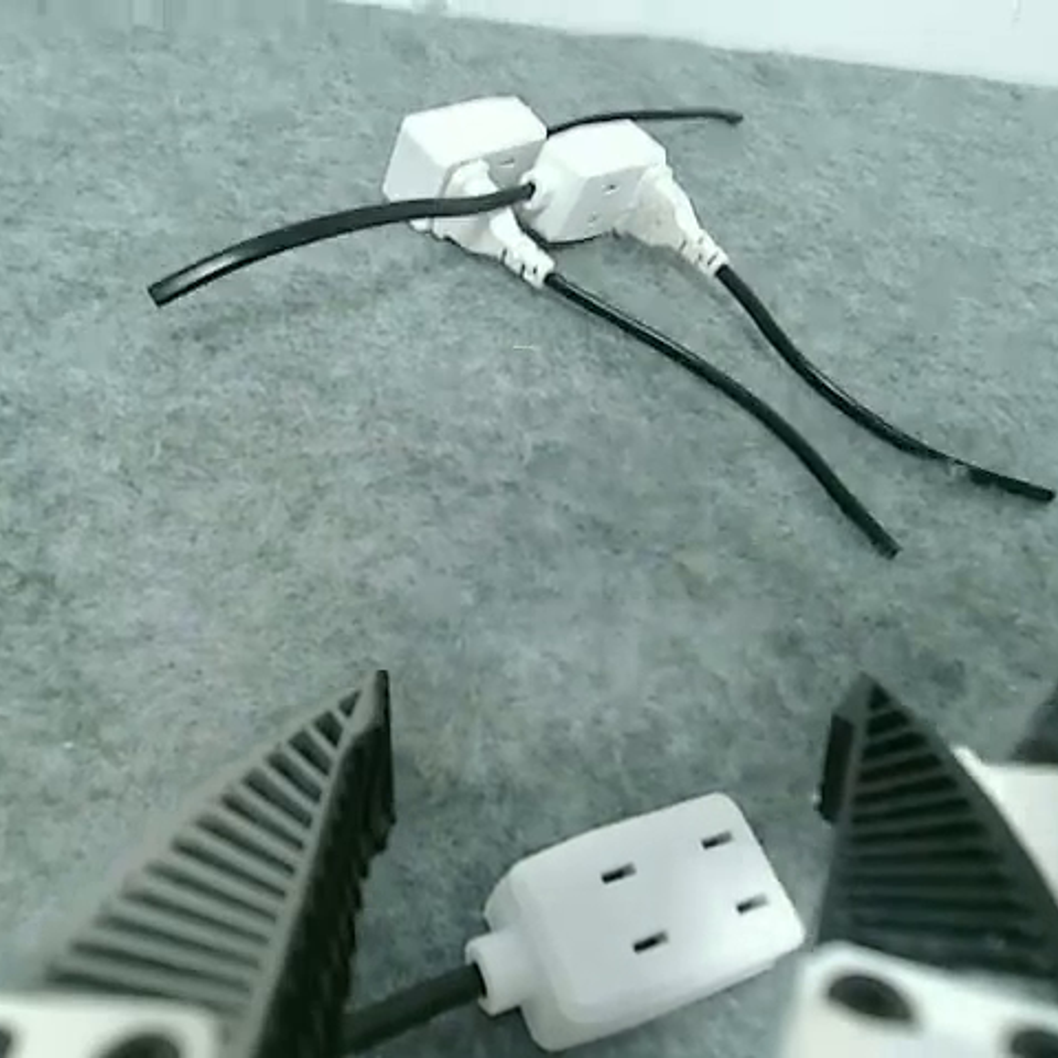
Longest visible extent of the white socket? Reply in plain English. The actual length of the white socket is close to 5.6cm.
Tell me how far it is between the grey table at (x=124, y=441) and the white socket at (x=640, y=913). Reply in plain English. The segment joining the grey table and the white socket has a length of 15.1cm.
